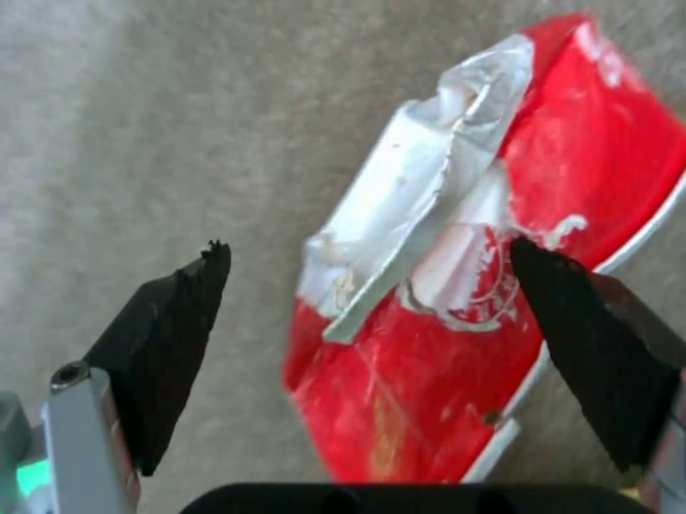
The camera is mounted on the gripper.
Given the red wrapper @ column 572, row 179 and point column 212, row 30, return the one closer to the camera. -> I'd say the red wrapper @ column 572, row 179.
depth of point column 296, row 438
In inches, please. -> Its depth is about 6.1 in.
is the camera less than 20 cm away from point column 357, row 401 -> Yes
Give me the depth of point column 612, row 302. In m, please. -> It's roughly 0.084 m from the lens.
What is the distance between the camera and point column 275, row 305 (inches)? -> Depth: 6.5 in.
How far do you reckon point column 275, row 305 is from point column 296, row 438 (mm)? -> Somewhere around 46 mm.
